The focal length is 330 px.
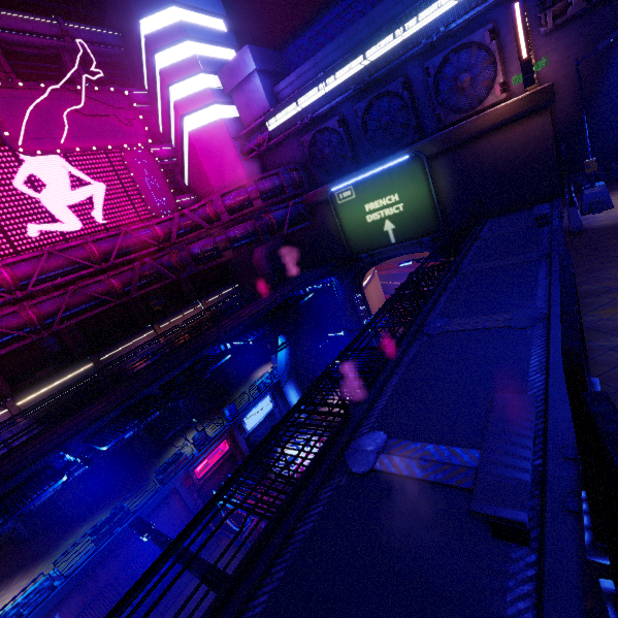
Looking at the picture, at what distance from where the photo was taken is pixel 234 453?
26.6 meters

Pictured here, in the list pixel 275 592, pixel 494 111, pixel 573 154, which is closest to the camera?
pixel 275 592

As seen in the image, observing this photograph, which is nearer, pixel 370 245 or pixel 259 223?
pixel 259 223

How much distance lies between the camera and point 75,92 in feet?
81.3

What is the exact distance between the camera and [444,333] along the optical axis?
30.2 ft

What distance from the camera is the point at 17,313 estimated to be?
19.8m

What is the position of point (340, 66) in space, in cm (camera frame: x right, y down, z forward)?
(219, -1646, 2256)

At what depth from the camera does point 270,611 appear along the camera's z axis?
4.24 metres

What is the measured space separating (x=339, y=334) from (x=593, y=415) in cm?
1049

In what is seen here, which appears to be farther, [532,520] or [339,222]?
[339,222]

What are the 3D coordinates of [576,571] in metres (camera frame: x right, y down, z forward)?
(2.74, 2.69, 3.29)

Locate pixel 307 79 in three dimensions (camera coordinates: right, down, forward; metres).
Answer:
(-0.06, -18.46, 26.84)

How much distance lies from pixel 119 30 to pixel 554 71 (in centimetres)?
3343

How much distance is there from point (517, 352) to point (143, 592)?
25.0 m

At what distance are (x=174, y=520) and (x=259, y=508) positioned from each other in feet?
68.2

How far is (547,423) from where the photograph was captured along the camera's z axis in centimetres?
506

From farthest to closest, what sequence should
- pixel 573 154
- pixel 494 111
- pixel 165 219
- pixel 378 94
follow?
pixel 165 219 → pixel 378 94 → pixel 573 154 → pixel 494 111

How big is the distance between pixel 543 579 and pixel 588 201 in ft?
51.0

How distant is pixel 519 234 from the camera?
15081mm

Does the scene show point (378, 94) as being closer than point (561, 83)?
No

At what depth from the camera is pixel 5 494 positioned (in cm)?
1133

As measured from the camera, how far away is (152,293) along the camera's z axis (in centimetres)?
2930

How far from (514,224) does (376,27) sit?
17.1 metres
